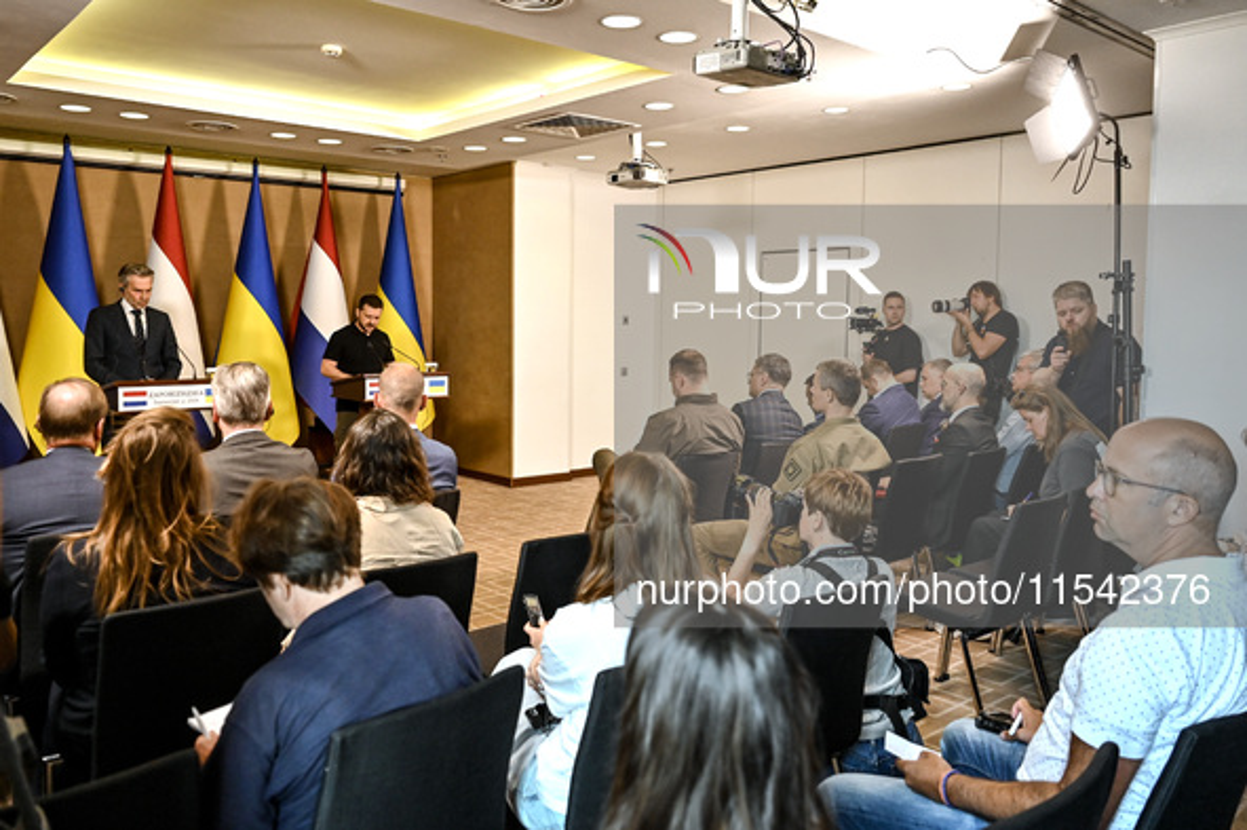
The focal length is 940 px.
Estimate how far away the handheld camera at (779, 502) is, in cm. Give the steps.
Edges: (732, 492), (801, 510)
True span ~ 34.9 cm
Apparent span = sqrt((801 - 732)**2 + (510 - 492)**2) = 71 px
Depth = focal length * true span / apparent span = 940 * 34.9 / 71 = 462.1 cm
